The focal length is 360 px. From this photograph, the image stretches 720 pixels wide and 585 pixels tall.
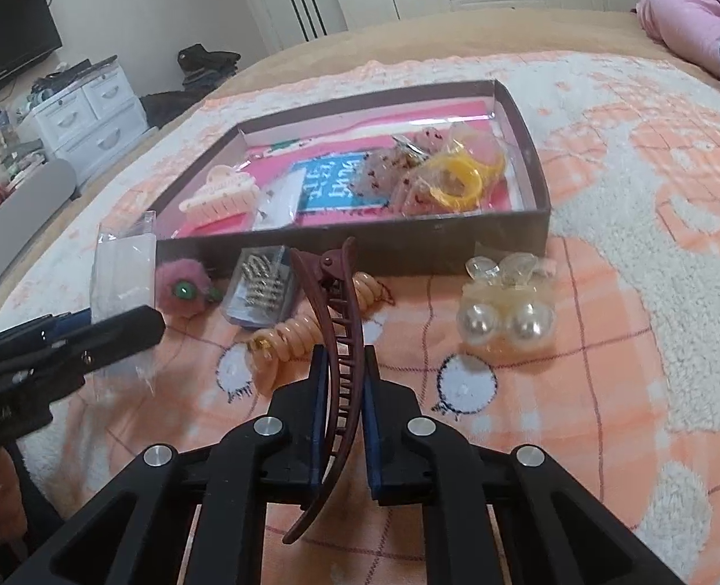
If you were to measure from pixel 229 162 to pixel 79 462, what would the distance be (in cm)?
33.9

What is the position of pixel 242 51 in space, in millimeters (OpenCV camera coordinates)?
(-1013, -2095, 2471)

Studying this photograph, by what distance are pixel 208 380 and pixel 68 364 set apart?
8.1 centimetres

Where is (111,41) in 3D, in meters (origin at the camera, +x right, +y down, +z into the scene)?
(-1.455, -1.454, 1.301)

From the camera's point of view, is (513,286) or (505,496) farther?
(513,286)

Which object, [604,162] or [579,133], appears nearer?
[604,162]

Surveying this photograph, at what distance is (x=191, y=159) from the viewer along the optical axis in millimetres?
450

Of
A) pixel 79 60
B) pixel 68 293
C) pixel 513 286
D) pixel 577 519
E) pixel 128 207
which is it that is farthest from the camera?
pixel 79 60

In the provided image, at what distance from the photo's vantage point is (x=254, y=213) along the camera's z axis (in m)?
0.260

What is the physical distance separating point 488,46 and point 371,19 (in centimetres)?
213.6

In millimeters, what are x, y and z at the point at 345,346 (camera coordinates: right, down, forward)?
(-5, 18, 118)

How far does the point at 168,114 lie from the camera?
142.7 cm

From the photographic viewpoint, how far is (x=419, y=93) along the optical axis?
0.313 metres

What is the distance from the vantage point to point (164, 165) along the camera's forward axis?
47.1cm

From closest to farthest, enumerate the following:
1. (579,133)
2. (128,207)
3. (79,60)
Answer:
(579,133) < (128,207) < (79,60)

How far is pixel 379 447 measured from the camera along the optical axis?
78mm

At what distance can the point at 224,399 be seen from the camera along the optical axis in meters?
0.160

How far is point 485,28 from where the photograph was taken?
70.7 centimetres

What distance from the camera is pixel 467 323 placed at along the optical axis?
143 millimetres

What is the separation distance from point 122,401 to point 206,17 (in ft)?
9.997

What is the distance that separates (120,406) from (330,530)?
14.6cm

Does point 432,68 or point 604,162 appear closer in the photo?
point 604,162

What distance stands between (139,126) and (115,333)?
1.734 metres
